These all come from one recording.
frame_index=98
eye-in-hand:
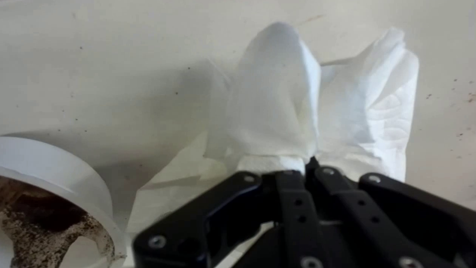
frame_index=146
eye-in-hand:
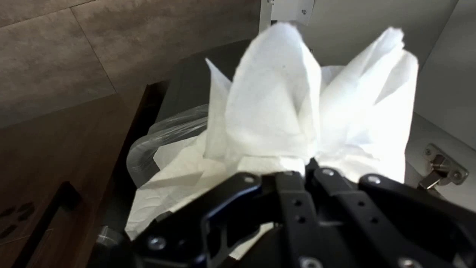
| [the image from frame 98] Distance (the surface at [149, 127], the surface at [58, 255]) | 14.9 cm |
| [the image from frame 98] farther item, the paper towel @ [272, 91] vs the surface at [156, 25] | the surface at [156, 25] |
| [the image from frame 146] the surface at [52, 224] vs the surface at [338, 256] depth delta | 33.9 cm |
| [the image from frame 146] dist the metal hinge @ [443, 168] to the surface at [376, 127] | 22.4 cm |
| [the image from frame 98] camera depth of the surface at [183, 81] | 18.8 cm |
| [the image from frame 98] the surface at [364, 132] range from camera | 15.2 cm |
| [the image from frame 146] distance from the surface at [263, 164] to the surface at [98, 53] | 90.9 cm |
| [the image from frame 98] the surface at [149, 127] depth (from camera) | 20.6 cm |
